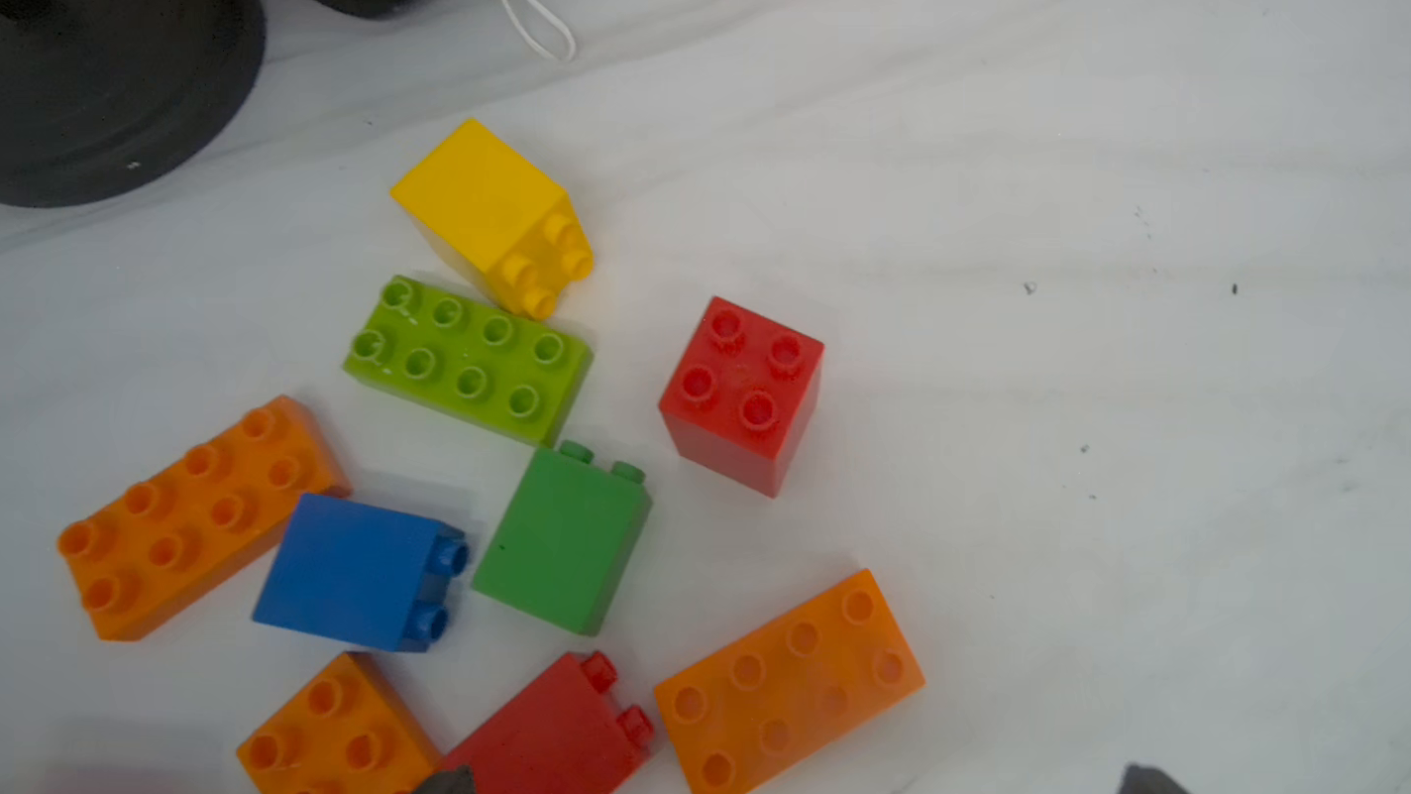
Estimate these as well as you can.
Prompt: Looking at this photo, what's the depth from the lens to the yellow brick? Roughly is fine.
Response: around 182 mm

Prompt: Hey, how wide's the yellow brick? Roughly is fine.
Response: around 34 mm

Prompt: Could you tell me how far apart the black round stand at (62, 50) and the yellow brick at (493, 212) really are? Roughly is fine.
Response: around 162 mm

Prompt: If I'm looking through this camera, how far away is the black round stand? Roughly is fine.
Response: around 210 mm

